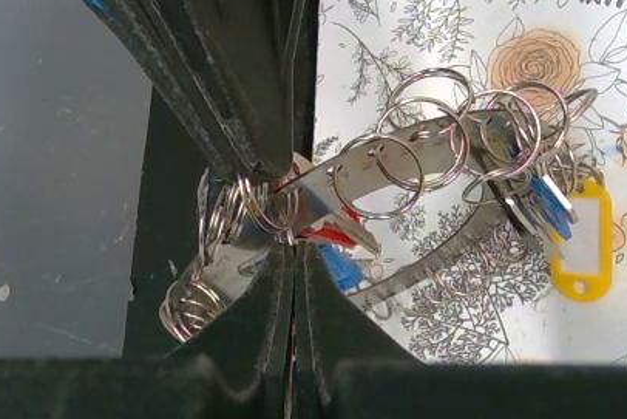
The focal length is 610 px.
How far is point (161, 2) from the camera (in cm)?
11.5
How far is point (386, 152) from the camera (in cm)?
15.8
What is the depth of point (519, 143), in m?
0.188
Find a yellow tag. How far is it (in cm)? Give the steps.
Location: (584, 266)
Edge pixels: (582, 181), (582, 300)
Size in the image = 300 - 181 = 119 px
True size ~ 4.8 cm
Distance from the camera = focal length * true size / size in the image = 610 * 4.8 / 119 = 24.6 cm
